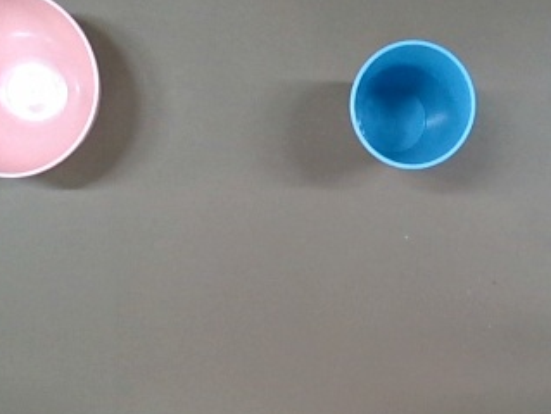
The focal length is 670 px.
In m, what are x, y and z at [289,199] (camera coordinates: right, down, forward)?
(0.012, -0.005, 0.553)

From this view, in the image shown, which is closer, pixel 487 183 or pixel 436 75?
pixel 436 75

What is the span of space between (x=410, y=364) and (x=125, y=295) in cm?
24.6

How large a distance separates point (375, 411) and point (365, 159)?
0.215 metres

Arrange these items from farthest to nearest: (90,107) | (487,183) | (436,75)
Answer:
(487,183) > (90,107) > (436,75)

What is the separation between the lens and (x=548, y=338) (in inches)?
21.59

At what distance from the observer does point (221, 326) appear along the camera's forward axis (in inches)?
22.02

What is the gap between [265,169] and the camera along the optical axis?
21.77 inches

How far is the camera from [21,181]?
22.12 inches

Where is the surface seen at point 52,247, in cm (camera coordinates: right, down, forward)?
(-18.1, 3.4, 56.3)

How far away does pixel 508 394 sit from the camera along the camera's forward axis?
0.552 meters

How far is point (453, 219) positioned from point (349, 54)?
0.521 ft

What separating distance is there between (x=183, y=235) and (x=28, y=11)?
0.200 meters

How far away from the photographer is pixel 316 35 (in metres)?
0.547

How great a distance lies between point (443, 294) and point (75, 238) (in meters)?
0.307

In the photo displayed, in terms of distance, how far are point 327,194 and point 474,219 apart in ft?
0.408

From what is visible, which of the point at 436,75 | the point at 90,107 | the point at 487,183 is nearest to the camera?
the point at 436,75

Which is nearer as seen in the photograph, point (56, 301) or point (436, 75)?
point (436, 75)

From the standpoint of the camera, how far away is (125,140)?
0.557 meters

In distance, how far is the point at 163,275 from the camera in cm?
56.0

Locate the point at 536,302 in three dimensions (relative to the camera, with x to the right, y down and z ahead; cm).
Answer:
(22.2, 8.1, 54.8)

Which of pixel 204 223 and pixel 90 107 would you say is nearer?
pixel 90 107

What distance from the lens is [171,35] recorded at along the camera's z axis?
551mm
